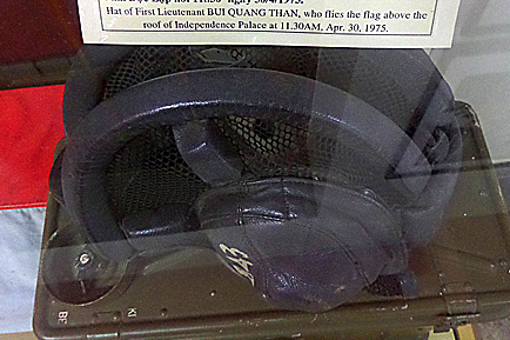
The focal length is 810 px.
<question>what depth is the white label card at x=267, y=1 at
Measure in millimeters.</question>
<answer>About 427 mm.</answer>
